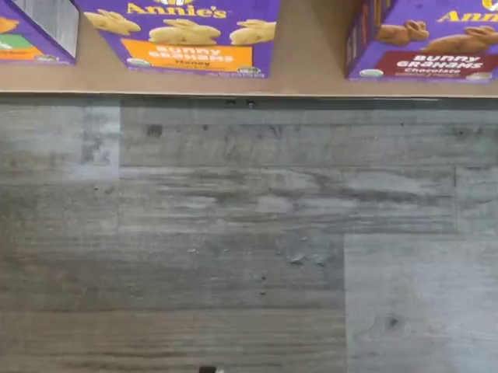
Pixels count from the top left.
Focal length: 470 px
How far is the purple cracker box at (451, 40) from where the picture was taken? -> Roughly 13.9 inches
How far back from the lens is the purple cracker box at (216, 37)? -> Roughly 14.0 inches
